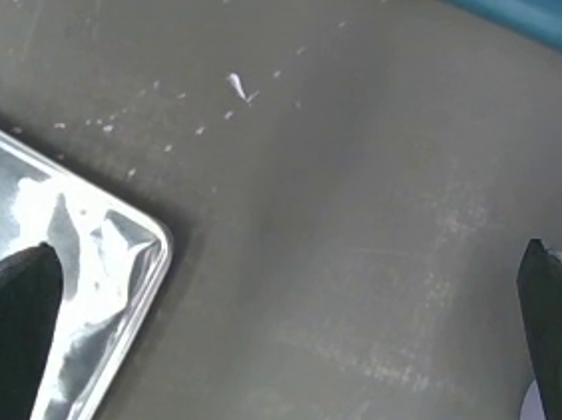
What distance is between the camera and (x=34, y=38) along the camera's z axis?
0.281m

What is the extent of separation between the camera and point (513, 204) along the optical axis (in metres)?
0.279

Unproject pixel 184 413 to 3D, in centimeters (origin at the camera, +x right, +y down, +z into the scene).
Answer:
(-3.5, 7.4, 29.1)

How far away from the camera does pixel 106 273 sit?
0.935ft

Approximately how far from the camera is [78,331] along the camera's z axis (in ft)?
0.943

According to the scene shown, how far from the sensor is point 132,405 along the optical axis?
29.2cm

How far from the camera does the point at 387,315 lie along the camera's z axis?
28.5 cm

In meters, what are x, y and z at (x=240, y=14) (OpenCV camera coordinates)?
(-0.015, -0.070, 0.277)

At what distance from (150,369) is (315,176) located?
93 mm

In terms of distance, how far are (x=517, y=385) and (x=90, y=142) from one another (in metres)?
0.178

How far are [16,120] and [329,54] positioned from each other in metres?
0.115

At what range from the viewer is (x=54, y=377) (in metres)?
0.290

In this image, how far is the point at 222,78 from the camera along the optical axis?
27.9 cm

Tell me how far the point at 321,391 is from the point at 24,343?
0.559 feet

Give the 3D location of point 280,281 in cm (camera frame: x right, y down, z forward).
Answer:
(0.0, 2.6, 28.5)

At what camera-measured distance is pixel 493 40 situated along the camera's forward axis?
27.4 centimetres

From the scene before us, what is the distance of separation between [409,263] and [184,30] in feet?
0.383

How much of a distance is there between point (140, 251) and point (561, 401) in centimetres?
18.3
